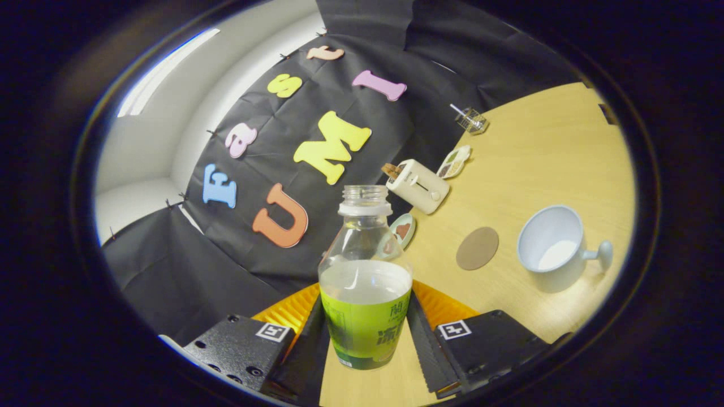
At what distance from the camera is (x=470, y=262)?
298mm

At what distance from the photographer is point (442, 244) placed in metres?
0.430

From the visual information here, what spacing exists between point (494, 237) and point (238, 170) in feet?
3.922

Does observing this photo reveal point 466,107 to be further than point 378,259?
Yes

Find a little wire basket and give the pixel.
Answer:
(470, 120)

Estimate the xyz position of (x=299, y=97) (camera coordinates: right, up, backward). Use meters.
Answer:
(-0.389, 0.723, -0.808)

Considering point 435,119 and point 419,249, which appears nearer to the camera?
point 419,249

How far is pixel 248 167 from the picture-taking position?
856mm

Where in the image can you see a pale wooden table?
(543, 152)

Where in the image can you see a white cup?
[551, 246]

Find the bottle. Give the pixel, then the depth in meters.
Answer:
(365, 282), 0.096 meters

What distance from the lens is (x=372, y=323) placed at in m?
0.091

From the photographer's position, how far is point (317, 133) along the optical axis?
0.831 meters

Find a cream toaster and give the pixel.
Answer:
[418,185]

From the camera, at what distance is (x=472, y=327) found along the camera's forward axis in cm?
5.6

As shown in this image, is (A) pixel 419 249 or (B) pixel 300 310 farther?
(A) pixel 419 249

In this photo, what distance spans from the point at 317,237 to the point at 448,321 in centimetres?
83.5

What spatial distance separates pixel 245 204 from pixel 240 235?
0.207 meters

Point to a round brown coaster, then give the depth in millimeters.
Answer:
[477,247], 307 millimeters

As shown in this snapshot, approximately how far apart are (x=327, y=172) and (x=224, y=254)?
818mm

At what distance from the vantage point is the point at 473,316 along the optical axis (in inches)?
2.87

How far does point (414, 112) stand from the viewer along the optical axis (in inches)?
30.92

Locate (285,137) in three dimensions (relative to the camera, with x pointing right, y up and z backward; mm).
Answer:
(-437, 426, -837)
